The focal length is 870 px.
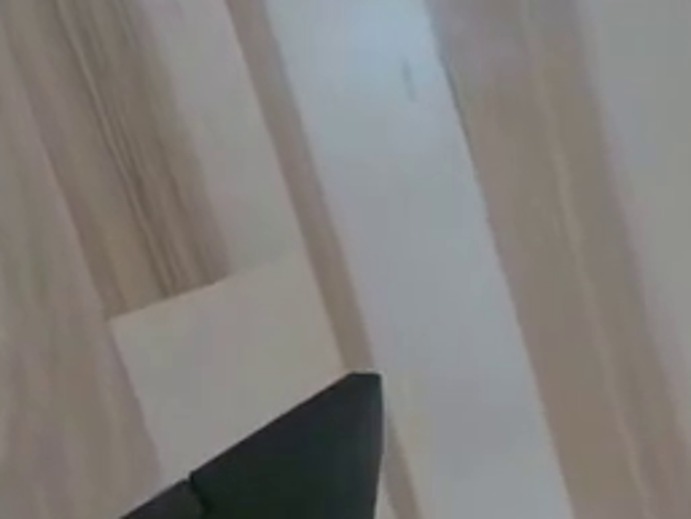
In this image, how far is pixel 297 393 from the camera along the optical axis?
0.618 feet

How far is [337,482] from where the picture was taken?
0.281 feet

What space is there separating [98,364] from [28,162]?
4.0 centimetres

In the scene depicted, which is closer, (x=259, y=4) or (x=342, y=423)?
(x=342, y=423)

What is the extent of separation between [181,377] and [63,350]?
0.023 meters

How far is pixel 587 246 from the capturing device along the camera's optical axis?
206mm

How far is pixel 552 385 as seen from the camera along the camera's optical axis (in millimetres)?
204

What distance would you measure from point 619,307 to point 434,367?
0.050m

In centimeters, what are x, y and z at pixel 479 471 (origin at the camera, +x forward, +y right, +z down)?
(20.0, 3.1, 4.9)

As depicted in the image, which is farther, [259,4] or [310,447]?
[259,4]

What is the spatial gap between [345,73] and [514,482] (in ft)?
0.332

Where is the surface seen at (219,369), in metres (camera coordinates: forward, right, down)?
(0.184, -0.025, 0.022)

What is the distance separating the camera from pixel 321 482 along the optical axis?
8.0 cm

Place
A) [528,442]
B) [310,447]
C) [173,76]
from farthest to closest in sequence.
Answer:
1. [528,442]
2. [173,76]
3. [310,447]

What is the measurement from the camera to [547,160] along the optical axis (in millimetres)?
202

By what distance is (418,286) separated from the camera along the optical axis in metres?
0.195

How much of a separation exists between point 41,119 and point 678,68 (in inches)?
5.79

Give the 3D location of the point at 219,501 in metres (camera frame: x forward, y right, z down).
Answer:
(0.073, -0.010, 0.020)

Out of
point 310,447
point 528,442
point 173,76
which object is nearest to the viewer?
point 310,447

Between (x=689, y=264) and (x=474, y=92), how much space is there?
0.072 m

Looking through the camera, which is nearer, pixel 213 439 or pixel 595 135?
pixel 213 439

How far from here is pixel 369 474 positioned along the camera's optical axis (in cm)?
9.9

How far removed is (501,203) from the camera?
199 mm
